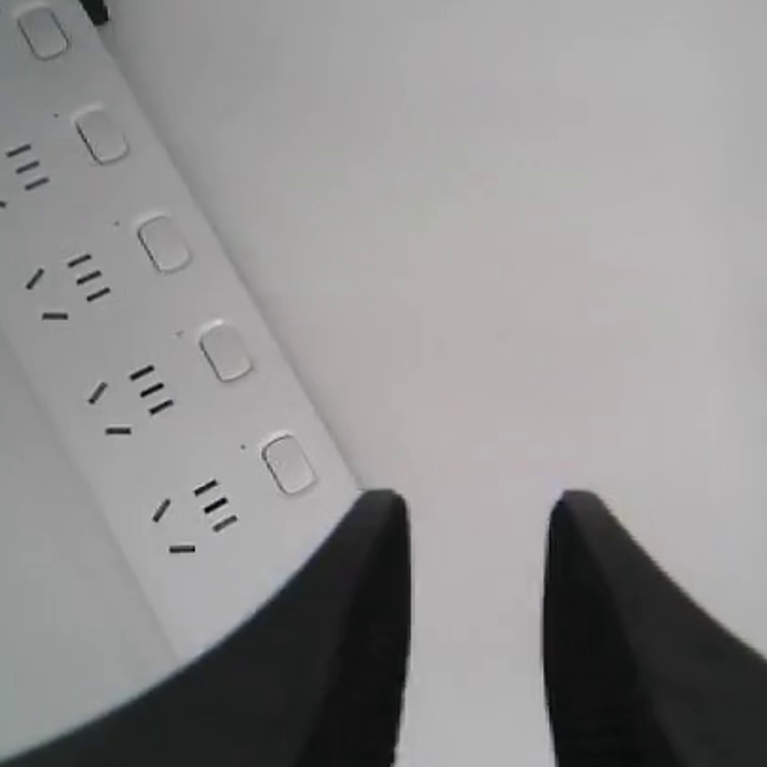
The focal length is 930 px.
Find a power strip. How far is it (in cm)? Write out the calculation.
Location: (192, 430)
Edges: (14, 345), (214, 237)
Size in the image = √((214 − 14)² + (345 − 237)²) = 227 px
Real size ≈ 7.0 cm
Depth = focal length × real size ÷ size in the image = 930 × 7.0 ÷ 227 = 28.7 cm
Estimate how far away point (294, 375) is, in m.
0.31
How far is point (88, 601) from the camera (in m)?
0.30
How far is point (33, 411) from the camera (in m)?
0.31
